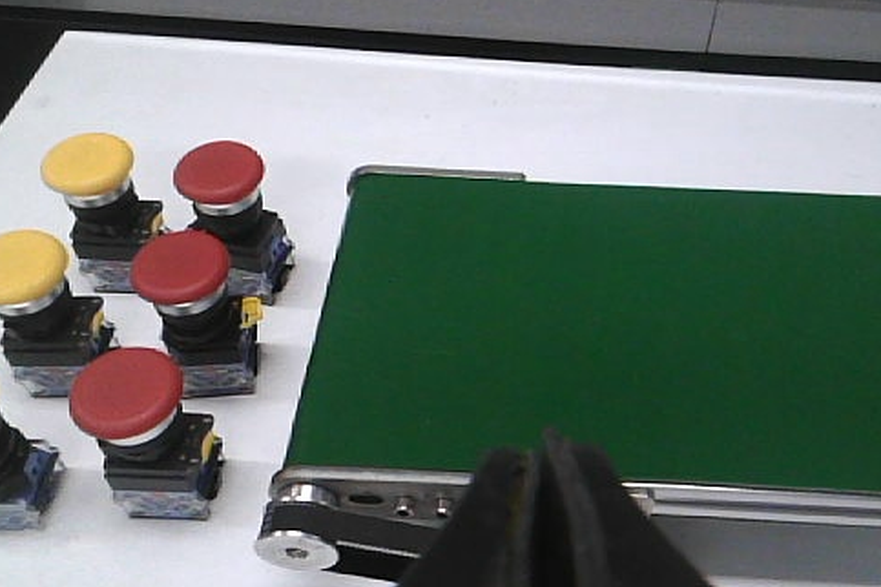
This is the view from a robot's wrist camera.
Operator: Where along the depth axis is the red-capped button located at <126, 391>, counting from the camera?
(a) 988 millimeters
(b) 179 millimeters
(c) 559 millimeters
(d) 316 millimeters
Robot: d
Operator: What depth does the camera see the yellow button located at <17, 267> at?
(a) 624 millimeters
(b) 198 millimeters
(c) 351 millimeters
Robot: c
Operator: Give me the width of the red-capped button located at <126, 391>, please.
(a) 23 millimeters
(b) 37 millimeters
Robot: b
